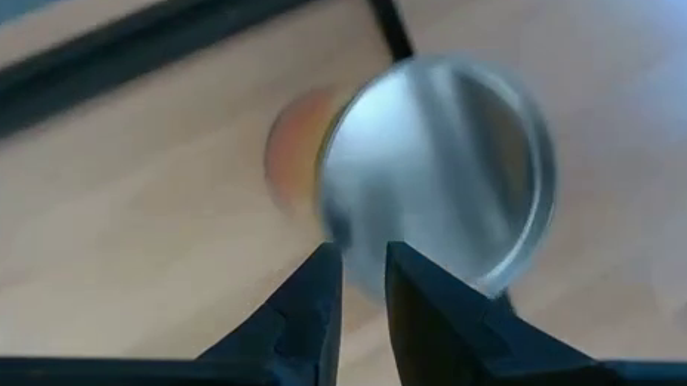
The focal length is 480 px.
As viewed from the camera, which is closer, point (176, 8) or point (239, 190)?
point (176, 8)

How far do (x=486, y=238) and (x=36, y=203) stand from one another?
163mm

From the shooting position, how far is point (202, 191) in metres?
0.20

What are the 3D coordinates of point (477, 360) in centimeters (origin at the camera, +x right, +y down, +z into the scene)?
(1.6, 2.0, 6.0)

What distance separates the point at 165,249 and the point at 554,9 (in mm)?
214

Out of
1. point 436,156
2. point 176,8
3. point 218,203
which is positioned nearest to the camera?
point 436,156

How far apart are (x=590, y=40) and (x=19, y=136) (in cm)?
26.3

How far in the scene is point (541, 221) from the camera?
0.14 m

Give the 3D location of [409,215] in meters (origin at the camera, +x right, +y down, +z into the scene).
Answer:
(0.017, 0.006, 0.128)

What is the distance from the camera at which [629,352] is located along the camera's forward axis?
0.29 m

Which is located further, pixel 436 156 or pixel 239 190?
pixel 239 190

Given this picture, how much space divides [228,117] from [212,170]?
0.02 meters

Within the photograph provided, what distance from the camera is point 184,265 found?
0.20 meters

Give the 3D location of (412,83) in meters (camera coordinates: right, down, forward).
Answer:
(0.017, -0.028, 0.121)

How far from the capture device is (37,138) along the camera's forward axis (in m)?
0.17

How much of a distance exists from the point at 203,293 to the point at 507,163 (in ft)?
0.45

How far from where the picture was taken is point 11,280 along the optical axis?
0.18 metres

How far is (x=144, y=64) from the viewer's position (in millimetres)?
172

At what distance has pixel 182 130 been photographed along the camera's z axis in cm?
19.0

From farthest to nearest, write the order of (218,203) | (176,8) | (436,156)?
1. (218,203)
2. (176,8)
3. (436,156)

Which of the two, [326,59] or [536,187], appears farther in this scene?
[326,59]

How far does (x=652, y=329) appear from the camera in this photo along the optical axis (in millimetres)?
290

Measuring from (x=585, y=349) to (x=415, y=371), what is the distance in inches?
9.33
